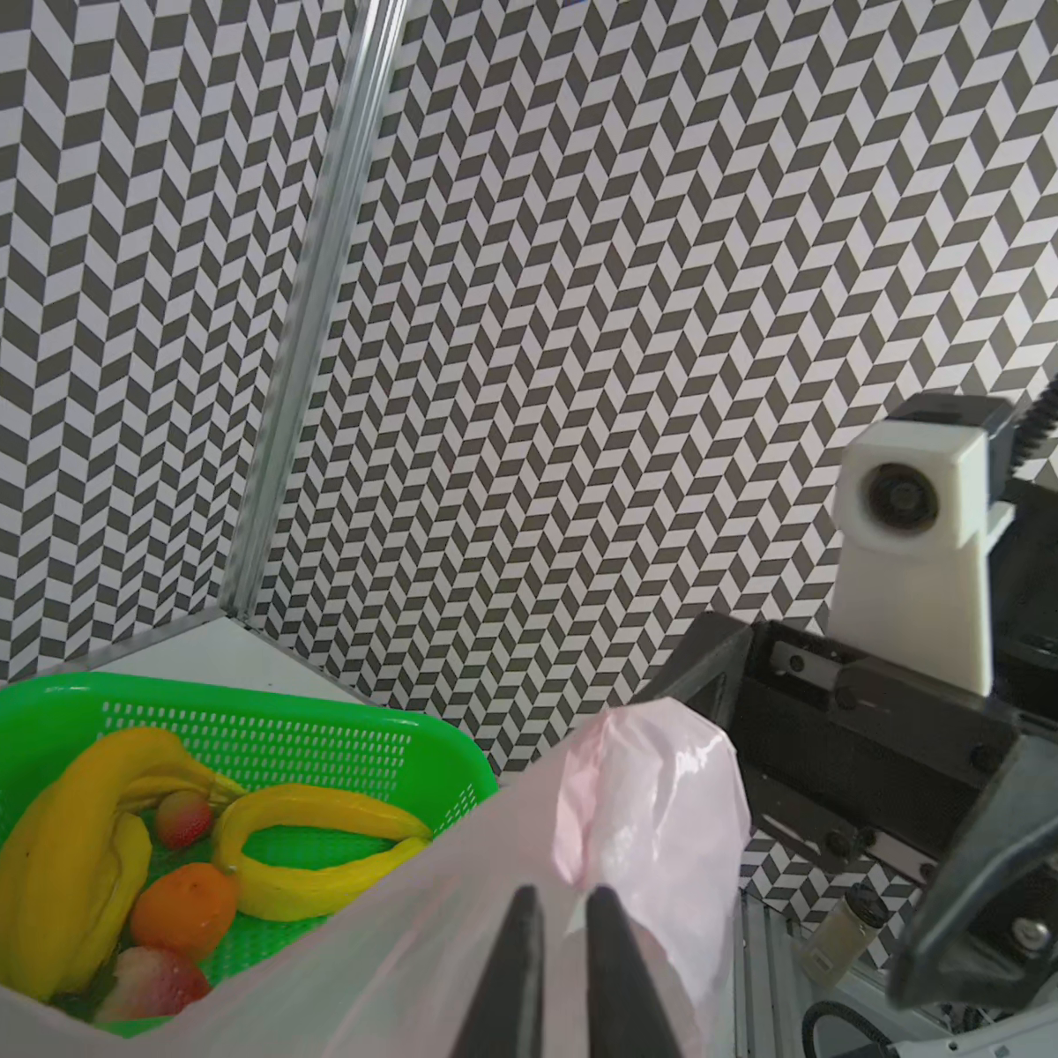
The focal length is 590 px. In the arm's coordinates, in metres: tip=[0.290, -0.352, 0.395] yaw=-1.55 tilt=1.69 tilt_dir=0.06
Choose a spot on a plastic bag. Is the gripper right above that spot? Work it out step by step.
Plastic bag: at (627, 809)
Going straight down, the gripper lands at: (552, 923)
Offset right in the image ≈ 0.008 m
Offset up in the image ≈ 0.011 m
Image right, in the arm's axes = (cos(yaw), sin(yaw)) = (cos(-1.55), sin(-1.55)) = (0.021, -1.000)
Image up, in the arm's axes = (-sin(yaw), cos(yaw)) = (1.000, 0.021)
Move = offset right * image right + offset up * image up = 0.008 * (0.021, -1.000) + 0.011 * (1.000, 0.021) = (0.011, -0.008) m
Goal = tip + move = (0.290, -0.352) + (0.011, -0.008) = (0.301, -0.360) m
Length of the move = sqrt(0.011^2 + (-0.008)^2) = 0.014 m
Lined up (within 0.02 m)? 0.014 < 0.02, so yes
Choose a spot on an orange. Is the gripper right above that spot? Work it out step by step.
Orange: at (186, 909)
Going straight down, the gripper lands at: (552, 923)
Offset right in the image ≈ -0.128 m
Offset up in the image ≈ 0.233 m
Image right, in the arm's axes = (cos(yaw), sin(yaw)) = (cos(-1.55), sin(-1.55)) = (0.021, -1.000)
Image up, in the arm's axes = (-sin(yaw), cos(yaw)) = (1.000, 0.021)
Move = offset right * image right + offset up * image up = -0.128 * (0.021, -1.000) + 0.233 * (1.000, 0.021) = (0.230, 0.133) m
Goal = tip + move = (0.290, -0.352) + (0.230, 0.133) = (0.520, -0.219) m
Length of the move = sqrt(0.230^2 + 0.133^2) = 0.266 m
Lined up (within 0.02 m)? 0.266 >= 0.02, so no
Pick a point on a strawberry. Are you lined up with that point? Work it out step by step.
Strawberry: at (157, 979)
Going straight down, the gripper lands at: (552, 923)
Offset right in the image ≈ -0.120 m
Offset up in the image ≈ 0.187 m (measured parallel to the ground, though from here the point appears below the landing spot)
Image right, in the arm's axes = (cos(yaw), sin(yaw)) = (cos(-1.55), sin(-1.55)) = (0.021, -1.000)
Image up, in the arm's axes = (-sin(yaw), cos(yaw)) = (1.000, 0.021)
Move = offset right * image right + offset up * image up = -0.120 * (0.021, -1.000) + 0.187 * (1.000, 0.021) = (0.184, 0.124) m
Goal = tip + move = (0.290, -0.352) + (0.184, 0.124) = (0.474, -0.228) m
Length of the move = sqrt(0.184^2 + 0.124^2) = 0.222 m
Lined up (within 0.02 m)? 0.222 >= 0.02, so no
